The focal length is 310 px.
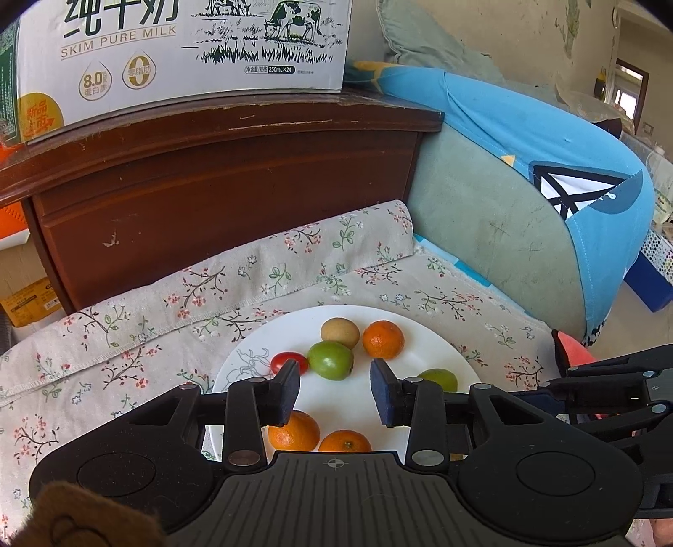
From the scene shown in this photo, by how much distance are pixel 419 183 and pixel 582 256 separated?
0.25 metres

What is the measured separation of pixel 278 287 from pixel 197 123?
170mm

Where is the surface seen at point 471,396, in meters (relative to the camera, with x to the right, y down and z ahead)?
(0.044, 0.035, 0.093)

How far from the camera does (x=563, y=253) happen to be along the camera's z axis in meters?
0.28

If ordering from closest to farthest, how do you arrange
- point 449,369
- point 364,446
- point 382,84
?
1. point 364,446
2. point 449,369
3. point 382,84

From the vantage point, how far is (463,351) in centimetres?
27.6

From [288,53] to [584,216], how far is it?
0.35 meters

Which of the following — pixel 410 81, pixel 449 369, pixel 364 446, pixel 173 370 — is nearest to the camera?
pixel 364 446

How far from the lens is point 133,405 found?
18.6cm

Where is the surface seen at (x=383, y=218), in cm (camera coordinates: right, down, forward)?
(5.5, -8.6, 36.5)

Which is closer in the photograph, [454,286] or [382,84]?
[454,286]

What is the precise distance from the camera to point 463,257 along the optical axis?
0.40m

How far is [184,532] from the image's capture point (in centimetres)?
3.5

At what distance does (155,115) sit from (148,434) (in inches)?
8.57

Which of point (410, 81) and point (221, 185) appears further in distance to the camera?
point (410, 81)

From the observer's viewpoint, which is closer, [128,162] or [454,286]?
[128,162]

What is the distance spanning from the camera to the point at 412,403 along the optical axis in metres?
0.10

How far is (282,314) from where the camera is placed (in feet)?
0.92

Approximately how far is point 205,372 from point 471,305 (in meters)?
0.28

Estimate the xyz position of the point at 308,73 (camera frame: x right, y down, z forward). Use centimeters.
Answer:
(-3.0, -23.2, 27.7)

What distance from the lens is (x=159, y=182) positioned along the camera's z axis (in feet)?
0.70

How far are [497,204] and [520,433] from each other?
1.117 ft

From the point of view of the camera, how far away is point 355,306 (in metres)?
0.28
